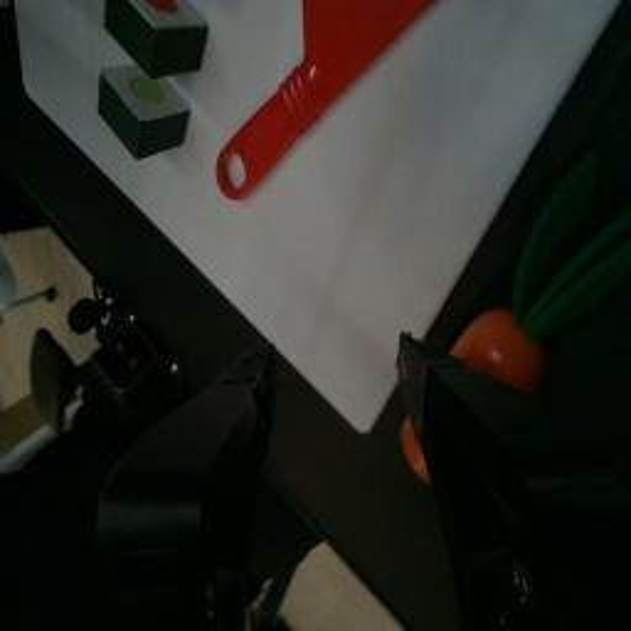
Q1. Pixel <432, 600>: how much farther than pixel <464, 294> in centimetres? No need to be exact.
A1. Estimated 9 cm.

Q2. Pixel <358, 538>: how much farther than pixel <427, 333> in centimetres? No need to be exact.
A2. Estimated 9 cm.

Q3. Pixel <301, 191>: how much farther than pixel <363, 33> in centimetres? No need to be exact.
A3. Estimated 5 cm.

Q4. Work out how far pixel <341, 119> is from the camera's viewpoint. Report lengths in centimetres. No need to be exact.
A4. Roughly 20 cm.

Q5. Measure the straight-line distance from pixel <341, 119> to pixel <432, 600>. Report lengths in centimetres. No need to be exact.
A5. Straight line: 26 cm.

